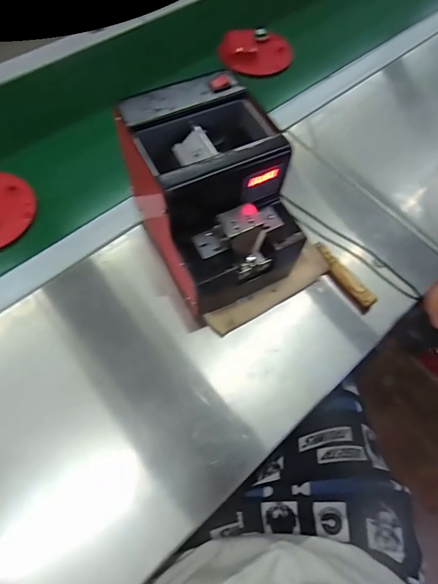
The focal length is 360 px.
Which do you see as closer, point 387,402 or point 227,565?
point 227,565

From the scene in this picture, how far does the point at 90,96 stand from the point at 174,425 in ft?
2.115

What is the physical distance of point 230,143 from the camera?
392 millimetres

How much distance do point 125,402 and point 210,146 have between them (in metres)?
0.591

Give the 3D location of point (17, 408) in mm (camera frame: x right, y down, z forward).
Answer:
(-308, 179, 544)

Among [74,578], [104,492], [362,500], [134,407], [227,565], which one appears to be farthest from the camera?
[134,407]

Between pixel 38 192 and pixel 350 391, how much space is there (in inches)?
23.73

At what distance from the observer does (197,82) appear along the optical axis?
336mm

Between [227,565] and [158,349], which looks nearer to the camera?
[227,565]

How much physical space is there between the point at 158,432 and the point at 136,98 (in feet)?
2.089

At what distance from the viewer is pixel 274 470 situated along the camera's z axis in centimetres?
52.7

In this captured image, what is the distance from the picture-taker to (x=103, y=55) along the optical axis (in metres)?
0.570

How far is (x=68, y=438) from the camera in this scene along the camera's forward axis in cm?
63.3

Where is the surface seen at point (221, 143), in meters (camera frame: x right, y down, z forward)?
(0.003, -0.164, 0.391)

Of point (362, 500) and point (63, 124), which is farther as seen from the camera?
point (63, 124)

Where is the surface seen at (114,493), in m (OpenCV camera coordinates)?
(-0.192, 0.370, 0.653)

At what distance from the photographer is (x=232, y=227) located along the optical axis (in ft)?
1.072

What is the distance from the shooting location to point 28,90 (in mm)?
543

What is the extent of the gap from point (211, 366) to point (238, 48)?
2.632 ft

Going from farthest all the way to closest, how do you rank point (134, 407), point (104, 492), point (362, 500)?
point (134, 407) > point (104, 492) > point (362, 500)

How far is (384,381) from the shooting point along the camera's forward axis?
76.8 cm

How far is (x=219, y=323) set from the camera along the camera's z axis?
1.270 ft

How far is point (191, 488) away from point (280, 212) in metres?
0.606
